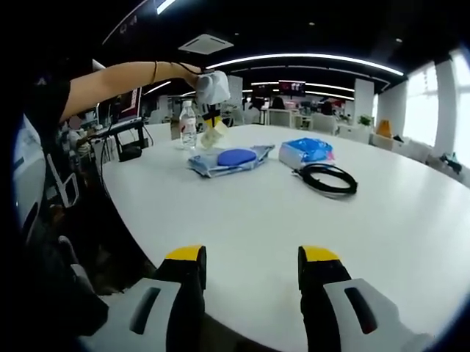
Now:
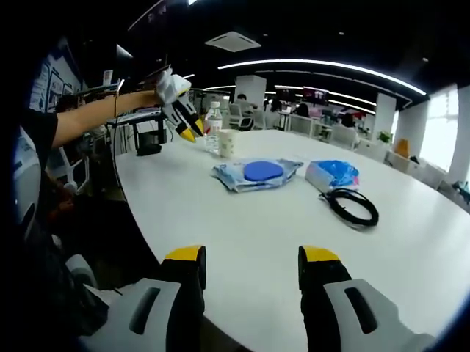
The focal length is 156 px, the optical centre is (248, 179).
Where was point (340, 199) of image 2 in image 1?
[315, 174]
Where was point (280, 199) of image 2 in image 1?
[253, 179]
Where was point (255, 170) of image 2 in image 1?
[229, 157]
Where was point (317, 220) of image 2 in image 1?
[290, 193]
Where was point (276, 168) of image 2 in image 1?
[249, 153]
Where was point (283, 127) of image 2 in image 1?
[262, 123]
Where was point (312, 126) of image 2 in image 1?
[291, 118]
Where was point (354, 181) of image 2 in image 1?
[328, 156]
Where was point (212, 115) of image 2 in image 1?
[185, 114]
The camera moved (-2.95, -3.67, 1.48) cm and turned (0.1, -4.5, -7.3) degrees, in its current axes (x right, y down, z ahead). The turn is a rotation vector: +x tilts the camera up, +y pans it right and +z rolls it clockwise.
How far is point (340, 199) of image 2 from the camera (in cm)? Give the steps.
Match in image 1: (315, 174)
Lens distortion: too large to triangulate
Depth ~ 32.1 cm
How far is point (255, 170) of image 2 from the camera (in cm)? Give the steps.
Match in image 1: (229, 157)
Lens distortion: small
Corrected for the turn = (229, 157) rotated by (-0.1, 4.5, 7.3) degrees = (244, 156)
Shift in y = 156 - 170 = -14 px
Pixels from centre = 156 - 179 = -23 px
Depth = (focal length * move down - pixels from centre * move ahead) / shift = (156 * (-3.67) - (-23) * 1.48) / (-14) = (-572.52 - (-34.04)) / (-14) = -538.48 / (-14) = 38.5 cm
